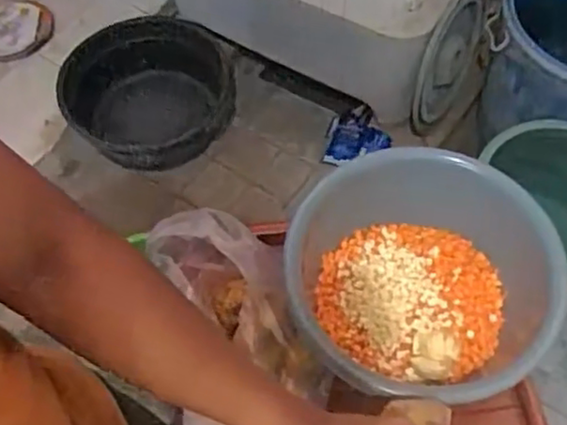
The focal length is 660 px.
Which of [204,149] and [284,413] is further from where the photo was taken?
[204,149]

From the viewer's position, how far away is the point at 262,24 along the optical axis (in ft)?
5.493

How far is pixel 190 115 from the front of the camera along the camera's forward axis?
162.5 centimetres

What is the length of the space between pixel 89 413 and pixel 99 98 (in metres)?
1.200

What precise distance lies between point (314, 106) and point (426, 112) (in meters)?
0.331

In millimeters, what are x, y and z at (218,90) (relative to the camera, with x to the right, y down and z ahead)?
(-161, -301, 1621)

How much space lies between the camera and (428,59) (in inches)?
57.88

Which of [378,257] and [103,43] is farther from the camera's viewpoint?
[103,43]

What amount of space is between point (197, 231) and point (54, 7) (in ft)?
4.884

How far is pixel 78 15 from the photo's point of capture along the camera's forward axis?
1.973 meters

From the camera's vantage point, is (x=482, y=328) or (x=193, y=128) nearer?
(x=482, y=328)

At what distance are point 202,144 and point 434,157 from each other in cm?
91.3

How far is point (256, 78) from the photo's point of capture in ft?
6.011

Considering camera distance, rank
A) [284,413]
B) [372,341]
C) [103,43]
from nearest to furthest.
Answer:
[284,413] → [372,341] → [103,43]

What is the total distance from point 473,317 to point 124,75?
3.692 ft

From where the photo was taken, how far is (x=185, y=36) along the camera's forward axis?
5.310 feet

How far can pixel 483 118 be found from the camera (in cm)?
154.7

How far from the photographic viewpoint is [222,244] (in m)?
0.724

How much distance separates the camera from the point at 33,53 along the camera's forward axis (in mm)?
1791

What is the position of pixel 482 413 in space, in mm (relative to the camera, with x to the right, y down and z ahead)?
(242, 244, 797)

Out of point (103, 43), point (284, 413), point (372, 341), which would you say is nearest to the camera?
point (284, 413)

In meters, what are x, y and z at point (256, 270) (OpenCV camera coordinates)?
(-0.029, 0.063, 0.716)

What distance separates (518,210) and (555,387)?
0.794m
